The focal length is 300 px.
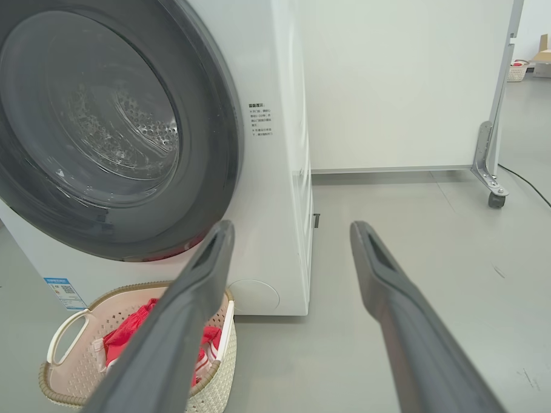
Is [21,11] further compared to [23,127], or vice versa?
[23,127]

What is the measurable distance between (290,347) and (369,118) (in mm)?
667

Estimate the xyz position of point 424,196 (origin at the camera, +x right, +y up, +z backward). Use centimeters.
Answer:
(46.1, 3.1, -92.0)

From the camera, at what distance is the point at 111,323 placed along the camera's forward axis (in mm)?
524

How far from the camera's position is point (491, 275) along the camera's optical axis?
0.624m

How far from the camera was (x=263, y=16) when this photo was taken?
305 millimetres

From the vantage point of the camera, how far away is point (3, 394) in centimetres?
51.5

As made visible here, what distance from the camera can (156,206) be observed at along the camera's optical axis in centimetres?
42.9

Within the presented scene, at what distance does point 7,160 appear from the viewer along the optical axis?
436 mm

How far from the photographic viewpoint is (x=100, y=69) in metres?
0.395

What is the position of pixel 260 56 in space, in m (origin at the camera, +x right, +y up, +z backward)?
(-0.017, 0.166, -0.326)

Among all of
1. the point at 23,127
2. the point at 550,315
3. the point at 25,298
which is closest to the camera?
the point at 23,127

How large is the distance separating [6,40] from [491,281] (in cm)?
90.1

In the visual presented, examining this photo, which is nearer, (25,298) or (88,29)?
(88,29)

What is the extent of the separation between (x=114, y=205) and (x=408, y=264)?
610 mm

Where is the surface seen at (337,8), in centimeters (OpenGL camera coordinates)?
(15.5, 49.8, -72.9)

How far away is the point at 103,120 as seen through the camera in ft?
1.457

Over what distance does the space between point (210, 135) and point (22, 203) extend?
1.109ft

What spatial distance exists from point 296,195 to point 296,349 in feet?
0.924

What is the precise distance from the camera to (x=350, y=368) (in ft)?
1.607

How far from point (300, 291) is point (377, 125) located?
1.957 ft

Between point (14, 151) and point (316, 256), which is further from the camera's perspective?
point (316, 256)

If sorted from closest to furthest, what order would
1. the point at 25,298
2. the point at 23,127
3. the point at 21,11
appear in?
the point at 21,11, the point at 23,127, the point at 25,298
